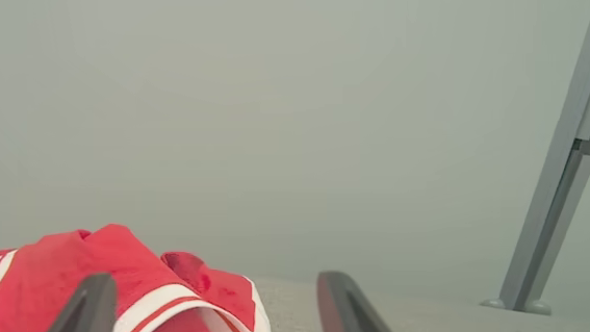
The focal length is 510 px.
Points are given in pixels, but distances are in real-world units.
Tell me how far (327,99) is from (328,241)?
0.658ft

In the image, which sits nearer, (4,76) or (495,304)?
(4,76)

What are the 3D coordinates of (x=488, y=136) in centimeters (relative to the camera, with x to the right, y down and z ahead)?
(25.3, -3.5, 72.1)

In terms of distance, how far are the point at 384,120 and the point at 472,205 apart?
0.175 meters

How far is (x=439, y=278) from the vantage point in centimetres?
76.4

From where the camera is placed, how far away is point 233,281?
393 mm

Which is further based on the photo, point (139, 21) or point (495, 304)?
point (495, 304)

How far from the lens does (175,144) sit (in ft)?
2.334

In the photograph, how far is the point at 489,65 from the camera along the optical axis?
0.702 meters

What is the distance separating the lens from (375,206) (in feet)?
2.420

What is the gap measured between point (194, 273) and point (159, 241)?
16.70 inches

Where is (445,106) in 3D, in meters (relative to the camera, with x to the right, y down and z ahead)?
(0.194, -0.074, 0.712)

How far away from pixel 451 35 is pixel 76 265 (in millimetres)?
579

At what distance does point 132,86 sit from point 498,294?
0.605m

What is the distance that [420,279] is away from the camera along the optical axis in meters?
0.764

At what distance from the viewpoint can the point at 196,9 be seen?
2.217 ft

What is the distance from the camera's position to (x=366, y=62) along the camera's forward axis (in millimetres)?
696

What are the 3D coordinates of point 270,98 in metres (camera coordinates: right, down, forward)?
(-0.034, -0.088, 0.702)

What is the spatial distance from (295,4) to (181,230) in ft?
1.119

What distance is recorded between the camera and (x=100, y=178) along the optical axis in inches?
28.34

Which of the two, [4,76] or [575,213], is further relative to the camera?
[575,213]
